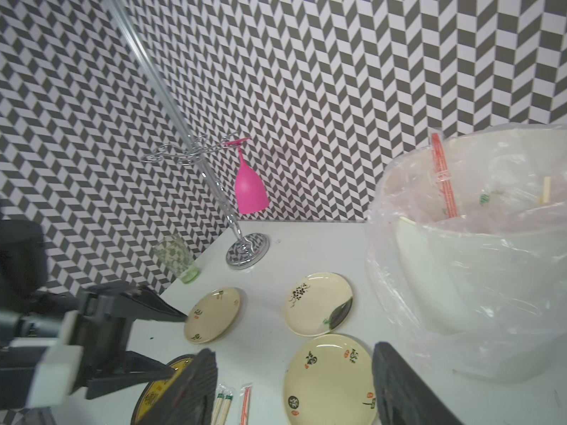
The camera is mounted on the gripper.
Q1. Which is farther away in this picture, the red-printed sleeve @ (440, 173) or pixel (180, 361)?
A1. Pixel (180, 361).

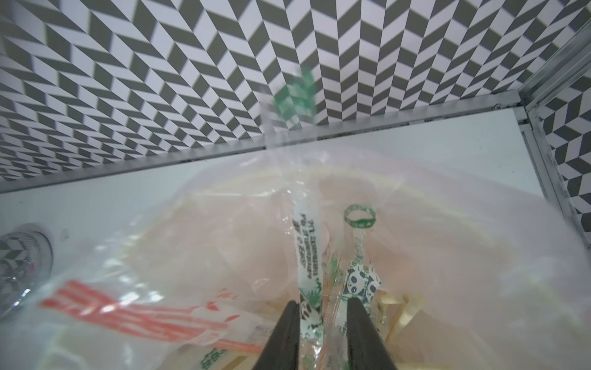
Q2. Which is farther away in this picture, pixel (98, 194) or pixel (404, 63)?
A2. Pixel (98, 194).

